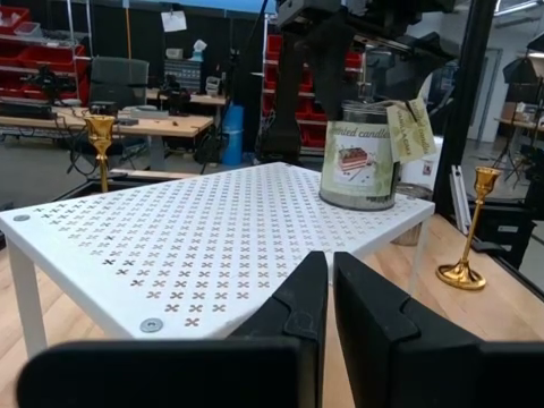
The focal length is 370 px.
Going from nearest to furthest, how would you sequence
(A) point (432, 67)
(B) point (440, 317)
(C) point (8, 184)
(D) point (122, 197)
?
1. (B) point (440, 317)
2. (D) point (122, 197)
3. (A) point (432, 67)
4. (C) point (8, 184)

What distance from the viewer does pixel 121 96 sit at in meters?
2.527

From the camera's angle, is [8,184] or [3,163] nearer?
[8,184]

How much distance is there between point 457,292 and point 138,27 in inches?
143.97

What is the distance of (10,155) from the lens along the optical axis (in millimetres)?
3812

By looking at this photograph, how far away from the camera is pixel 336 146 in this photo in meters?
0.330

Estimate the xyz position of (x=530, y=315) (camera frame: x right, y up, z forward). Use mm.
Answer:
(318, -137, 424)

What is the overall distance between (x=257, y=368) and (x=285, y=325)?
0.096 feet

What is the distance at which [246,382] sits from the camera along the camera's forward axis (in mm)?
35

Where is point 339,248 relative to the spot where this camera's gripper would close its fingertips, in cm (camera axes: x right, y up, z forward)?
(3.0, -1.1, 14.6)

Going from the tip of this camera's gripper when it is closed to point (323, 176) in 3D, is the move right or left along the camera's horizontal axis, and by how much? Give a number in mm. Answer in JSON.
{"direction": "right", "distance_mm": 32}

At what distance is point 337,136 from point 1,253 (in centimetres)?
48.1

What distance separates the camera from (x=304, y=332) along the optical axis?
2.41 inches

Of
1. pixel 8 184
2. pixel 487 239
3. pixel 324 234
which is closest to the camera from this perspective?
pixel 324 234

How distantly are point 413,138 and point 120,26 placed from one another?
12.176ft

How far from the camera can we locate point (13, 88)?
2992 mm

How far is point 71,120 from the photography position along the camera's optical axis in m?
1.887

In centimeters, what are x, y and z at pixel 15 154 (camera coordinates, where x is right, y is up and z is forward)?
(-258.8, 49.8, 387.4)

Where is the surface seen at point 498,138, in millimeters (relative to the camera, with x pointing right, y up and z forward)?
(2303, 665, 3566)

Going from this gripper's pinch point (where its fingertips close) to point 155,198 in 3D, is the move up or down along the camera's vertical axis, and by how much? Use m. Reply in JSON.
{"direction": "up", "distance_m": 0.025}

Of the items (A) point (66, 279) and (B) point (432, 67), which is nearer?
(A) point (66, 279)

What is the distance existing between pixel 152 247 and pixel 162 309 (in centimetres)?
6.9

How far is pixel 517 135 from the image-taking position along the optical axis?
10.935 feet

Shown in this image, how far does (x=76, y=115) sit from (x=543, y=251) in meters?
3.031

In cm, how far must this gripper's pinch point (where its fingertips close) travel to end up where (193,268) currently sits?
12.9

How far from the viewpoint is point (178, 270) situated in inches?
8.49

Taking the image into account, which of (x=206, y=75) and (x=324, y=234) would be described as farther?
(x=206, y=75)
